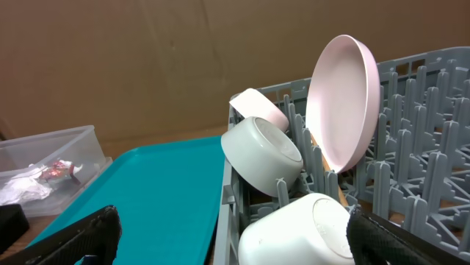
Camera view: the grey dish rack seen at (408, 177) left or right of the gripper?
Right
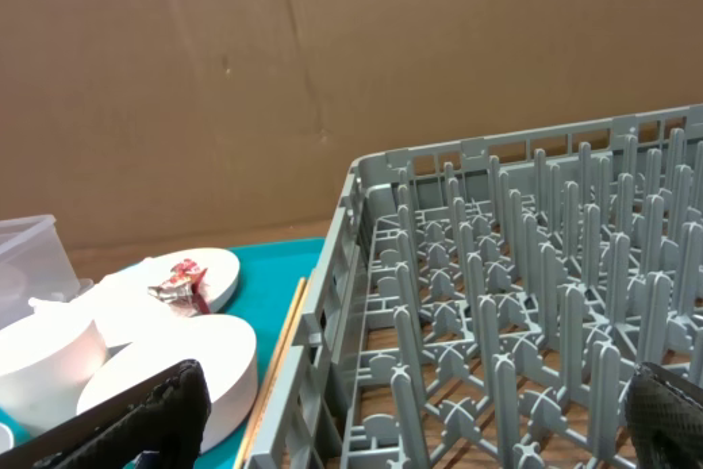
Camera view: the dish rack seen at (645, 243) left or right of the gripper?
Right
